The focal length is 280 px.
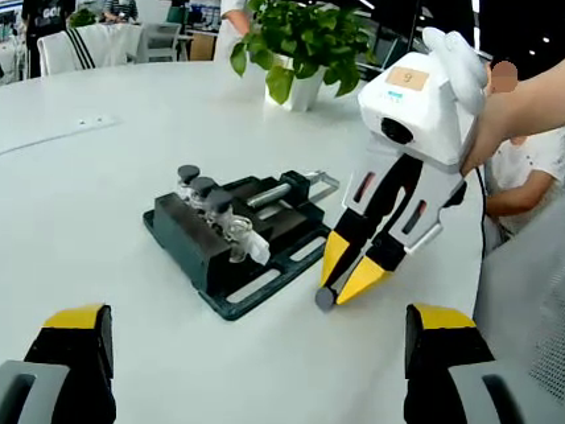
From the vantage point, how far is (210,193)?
20.5 centimetres

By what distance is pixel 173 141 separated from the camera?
0.393 m

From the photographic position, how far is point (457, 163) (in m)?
0.152

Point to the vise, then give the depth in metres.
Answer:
(206, 258), 0.178 metres

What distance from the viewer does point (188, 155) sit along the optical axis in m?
0.368

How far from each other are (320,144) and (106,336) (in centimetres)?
48.1

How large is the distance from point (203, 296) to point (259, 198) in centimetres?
10.2

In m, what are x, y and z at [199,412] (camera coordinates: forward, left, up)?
(0.129, 0.045, -0.121)

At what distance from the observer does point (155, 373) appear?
0.140 metres

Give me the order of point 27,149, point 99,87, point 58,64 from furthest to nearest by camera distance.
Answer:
point 58,64 → point 99,87 → point 27,149

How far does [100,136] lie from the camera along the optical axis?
14.19 inches

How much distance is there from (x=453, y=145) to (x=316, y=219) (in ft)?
0.533

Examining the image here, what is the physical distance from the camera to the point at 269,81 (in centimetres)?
58.5

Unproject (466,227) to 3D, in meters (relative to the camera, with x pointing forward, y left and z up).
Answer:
(0.383, -0.302, -0.032)

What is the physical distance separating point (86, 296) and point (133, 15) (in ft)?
13.925

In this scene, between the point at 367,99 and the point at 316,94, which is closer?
the point at 367,99

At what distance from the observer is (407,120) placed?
13.8 cm

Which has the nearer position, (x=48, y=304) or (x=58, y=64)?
(x=48, y=304)
